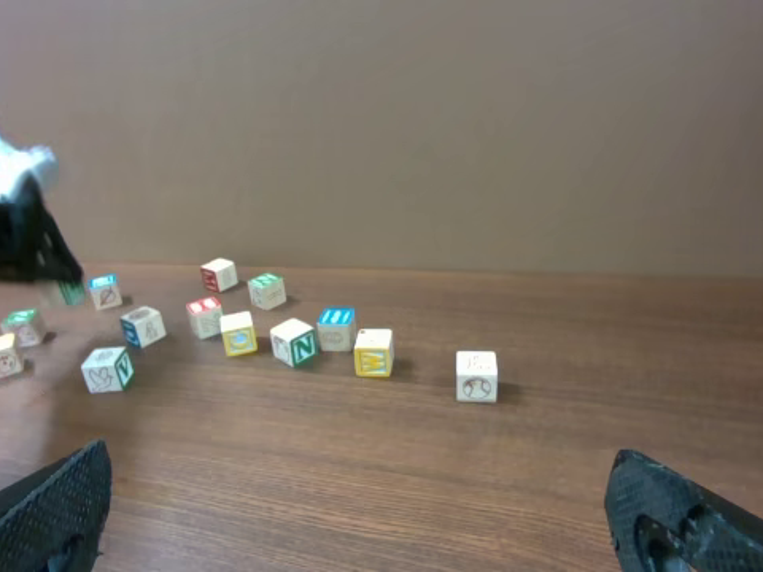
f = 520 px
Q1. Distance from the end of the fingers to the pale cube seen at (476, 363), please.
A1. 31.7 centimeters.

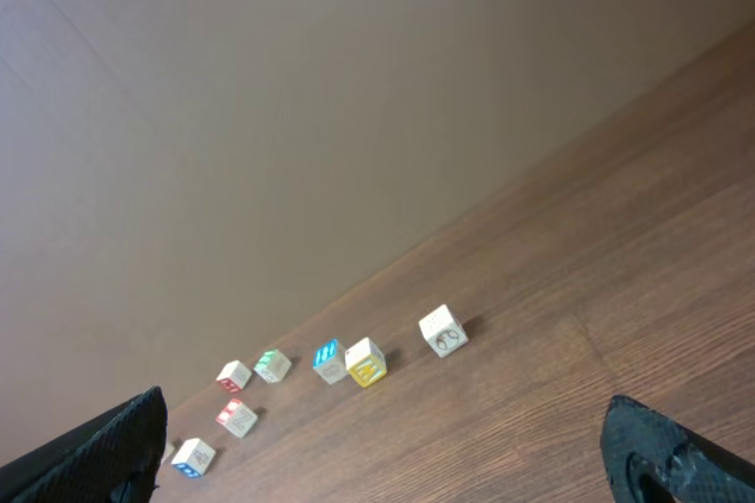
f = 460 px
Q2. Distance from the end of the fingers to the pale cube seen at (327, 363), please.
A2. 39.9 centimeters.

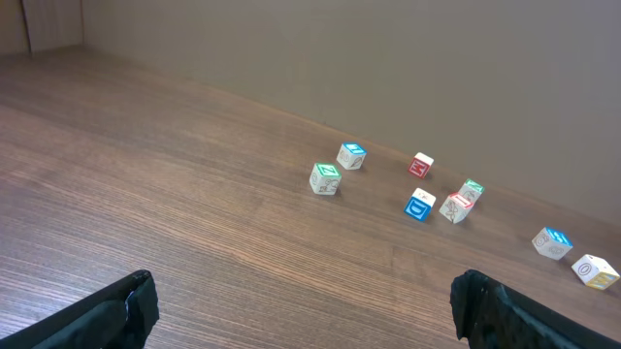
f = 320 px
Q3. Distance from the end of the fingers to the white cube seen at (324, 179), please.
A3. 32.1 centimeters.

